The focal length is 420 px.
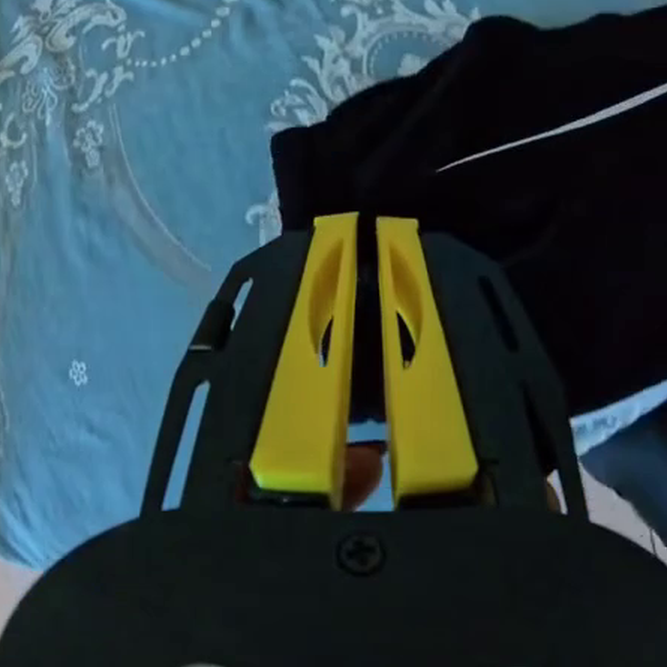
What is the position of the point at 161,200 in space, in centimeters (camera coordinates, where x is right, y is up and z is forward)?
(-26.6, 19.3, 58.9)

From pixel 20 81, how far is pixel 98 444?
74.8 cm

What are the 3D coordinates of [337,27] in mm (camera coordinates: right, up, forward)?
(1, 472, 539)

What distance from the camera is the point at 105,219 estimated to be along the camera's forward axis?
60.5cm

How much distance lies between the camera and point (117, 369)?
1.966ft

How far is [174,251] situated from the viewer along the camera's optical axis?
0.584 m

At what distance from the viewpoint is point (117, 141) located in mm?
603

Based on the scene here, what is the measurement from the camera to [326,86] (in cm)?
54.5

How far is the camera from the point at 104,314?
1.981 ft

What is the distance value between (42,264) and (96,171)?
18.7cm

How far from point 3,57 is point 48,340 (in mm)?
688

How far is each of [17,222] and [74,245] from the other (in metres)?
0.166

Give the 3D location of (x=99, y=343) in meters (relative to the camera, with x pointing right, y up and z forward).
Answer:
(-0.361, -0.030, 0.605)

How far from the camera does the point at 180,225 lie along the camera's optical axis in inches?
22.96

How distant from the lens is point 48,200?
24.59 inches

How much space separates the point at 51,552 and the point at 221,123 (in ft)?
2.638

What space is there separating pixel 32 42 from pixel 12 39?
9.6cm

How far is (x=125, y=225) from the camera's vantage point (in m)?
0.600
